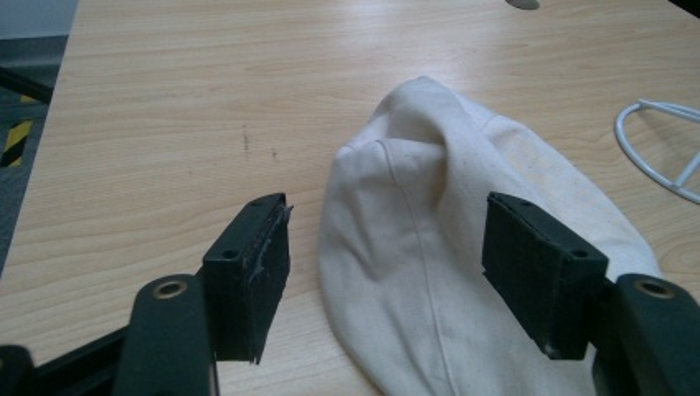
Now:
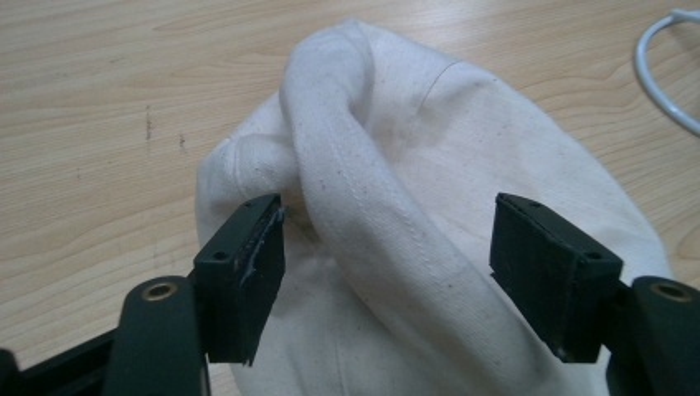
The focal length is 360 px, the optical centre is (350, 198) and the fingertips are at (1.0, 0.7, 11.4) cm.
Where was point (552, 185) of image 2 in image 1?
[569, 206]
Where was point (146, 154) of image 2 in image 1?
[245, 160]
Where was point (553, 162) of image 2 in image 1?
[570, 189]
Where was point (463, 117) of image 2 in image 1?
[503, 153]
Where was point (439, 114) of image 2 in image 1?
[487, 149]
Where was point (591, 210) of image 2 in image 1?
[598, 225]
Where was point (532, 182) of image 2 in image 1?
[555, 203]
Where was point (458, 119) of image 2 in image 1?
[500, 154]
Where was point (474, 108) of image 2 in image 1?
[512, 147]
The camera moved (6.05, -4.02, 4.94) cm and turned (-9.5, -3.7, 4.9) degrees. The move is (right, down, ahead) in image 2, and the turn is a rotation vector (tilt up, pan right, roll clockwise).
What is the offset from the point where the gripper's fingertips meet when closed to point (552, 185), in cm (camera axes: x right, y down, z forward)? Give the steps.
Same point in image 1: (569, 206)
Lens distortion: small
Without the rotation = (569, 206) rotated by (9.5, 3.7, -4.9) degrees = (603, 124)
Disparity in y = 124 - 185 = -61 px
Pixels from centre = 124 - 198 = -74 px
Depth = (focal length * move down - pixels from centre * move ahead) / disparity = (360 * (-4.02) - (-74) * 4.94) / (-61) = (-1447.2 - (-365.56)) / (-61) = -1081.64 / (-61) = 17.7 cm
Right of the camera = (x - centre x) * depth / focal length = (552 - 350) * 17.7 / 360 = 9.9 cm
Down from the camera = (y - centre y) * depth / focal length = (185 - 198) * 17.7 / 360 = -0.6 cm
Offset = (right, down, depth) - fingertips = (9.9, -0.6, 17.7) - (1.0, 0.7, 11.4) = (8.9, -1.3, 6.3) cm
Would the fingertips close on that exact spot? no
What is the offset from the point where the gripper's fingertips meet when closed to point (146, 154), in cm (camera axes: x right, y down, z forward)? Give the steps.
Same point in image 1: (245, 160)
Lens distortion: small
Without the rotation = (245, 160) rotated by (9.5, 3.7, -4.9) degrees = (262, 108)
Disparity in x = 262 - 146 = 116 px
Pixels from centre = 262 - 350 = -88 px
Depth = (focal length * move right - pixels from centre * move ahead) / disparity = (360 * 6.05 - (-88) * 4.94) / 116 = (2178 - (-434.72)) / 116 = 2612.72 / 116 = 22.5 cm
Right of the camera = (x - centre x) * depth / focal length = (146 - 350) * 22.5 / 360 = -12.8 cm
Down from the camera = (y - centre y) * depth / focal length = (154 - 198) * 22.5 / 360 = -2.8 cm
Offset = (right, down, depth) - fingertips = (-12.8, -2.8, 22.5) - (1.0, 0.7, 11.4) = (-13.8, -3.5, 11.1) cm
Would the fingertips close on that exact spot? no
